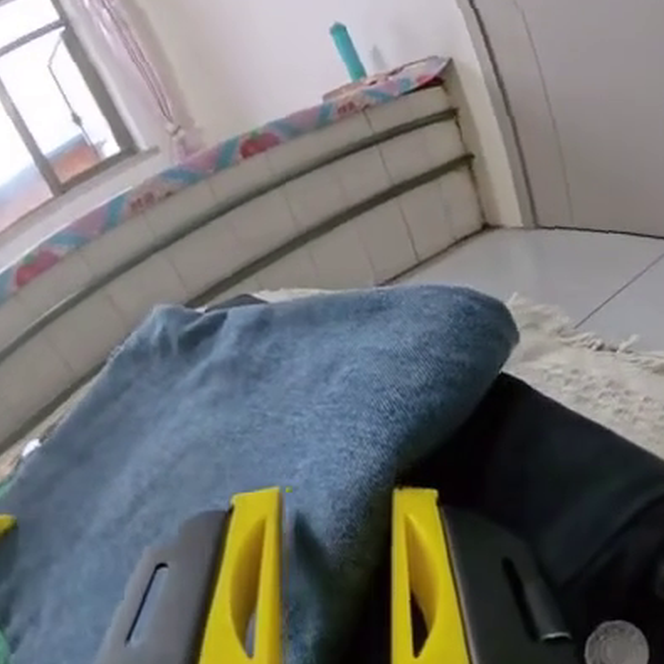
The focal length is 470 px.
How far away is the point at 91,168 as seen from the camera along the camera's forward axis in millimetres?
3306

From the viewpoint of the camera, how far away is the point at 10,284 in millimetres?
1407

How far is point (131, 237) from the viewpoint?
1.588 meters

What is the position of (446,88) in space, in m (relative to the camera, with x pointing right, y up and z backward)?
(0.507, 1.175, -2.135)

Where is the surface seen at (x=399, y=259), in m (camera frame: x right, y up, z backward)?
(0.288, 0.323, -2.101)

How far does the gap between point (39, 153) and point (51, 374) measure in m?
2.520

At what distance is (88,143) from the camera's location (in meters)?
3.301

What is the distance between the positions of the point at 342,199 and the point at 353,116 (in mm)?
365

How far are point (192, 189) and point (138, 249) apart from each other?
0.284 m

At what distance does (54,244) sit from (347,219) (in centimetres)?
109.2

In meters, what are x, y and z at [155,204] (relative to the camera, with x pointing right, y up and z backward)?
(-0.599, 0.473, -1.618)

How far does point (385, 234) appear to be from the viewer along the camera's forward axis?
205.4cm

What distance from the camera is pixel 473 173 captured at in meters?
2.259

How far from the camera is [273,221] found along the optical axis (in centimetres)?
182.3

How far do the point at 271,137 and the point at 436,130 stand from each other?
0.787m

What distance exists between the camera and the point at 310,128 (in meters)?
1.863

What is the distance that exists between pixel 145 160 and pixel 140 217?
2087mm

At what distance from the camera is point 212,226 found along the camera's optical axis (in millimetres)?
1717
